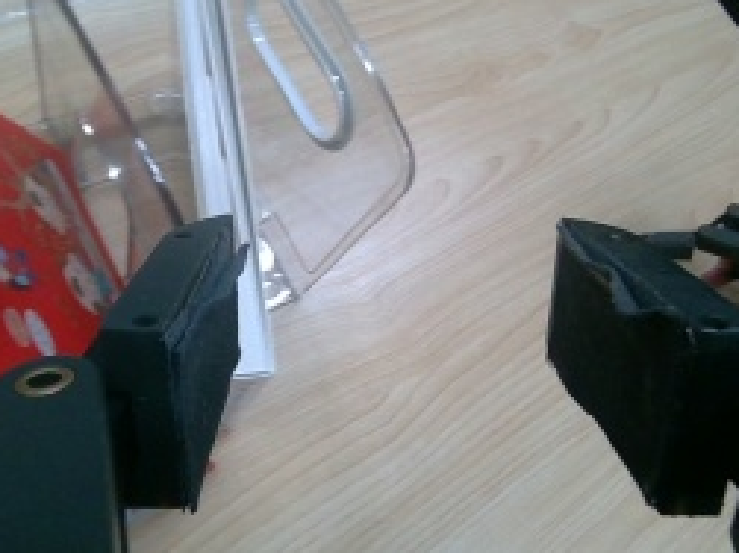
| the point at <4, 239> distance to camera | 8.2 in |
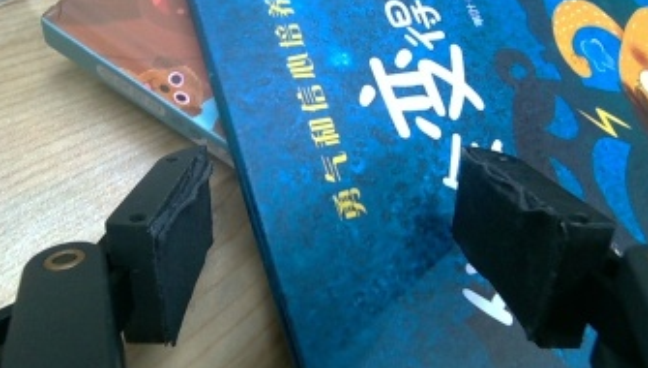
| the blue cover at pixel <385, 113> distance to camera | 4.0 in |
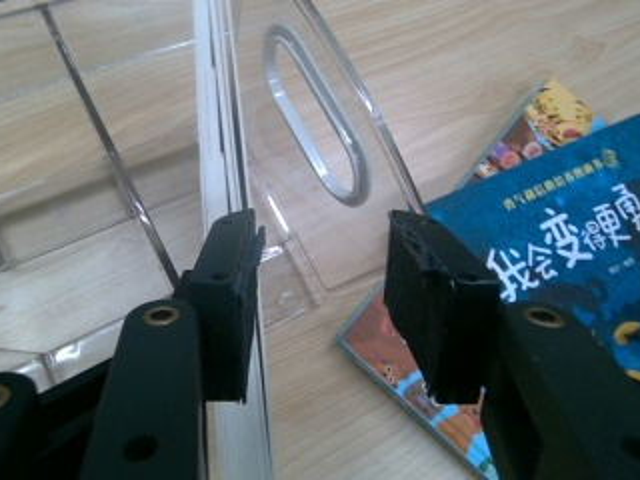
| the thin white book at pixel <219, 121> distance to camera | 5.7 in |
